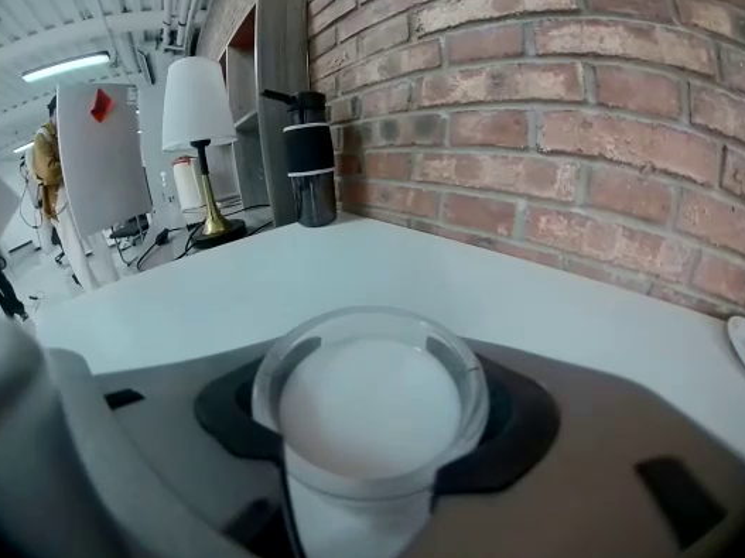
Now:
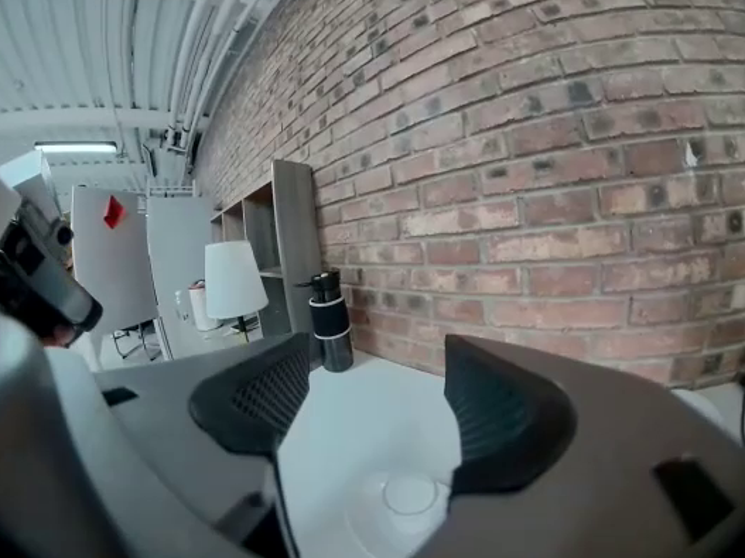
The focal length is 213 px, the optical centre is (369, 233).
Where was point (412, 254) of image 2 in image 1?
[425, 57]
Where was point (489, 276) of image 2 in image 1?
[538, 73]
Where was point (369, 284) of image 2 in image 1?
[365, 115]
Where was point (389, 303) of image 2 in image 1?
[389, 134]
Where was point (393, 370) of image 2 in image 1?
[386, 229]
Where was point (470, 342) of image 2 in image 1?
on the gripper
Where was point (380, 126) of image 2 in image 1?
out of view
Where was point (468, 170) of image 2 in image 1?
out of view
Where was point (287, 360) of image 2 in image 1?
on the gripper
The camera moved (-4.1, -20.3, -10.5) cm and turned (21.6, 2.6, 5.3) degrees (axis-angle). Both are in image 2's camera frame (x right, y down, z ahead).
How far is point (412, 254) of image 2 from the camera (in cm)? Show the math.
Match in image 1: (425, 57)
Lens distortion: too large to triangulate
Depth by eye ≈ 45.3 cm
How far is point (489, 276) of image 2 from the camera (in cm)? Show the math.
Match in image 1: (538, 73)
Lens distortion: too large to triangulate
Depth by eye ≈ 35.0 cm
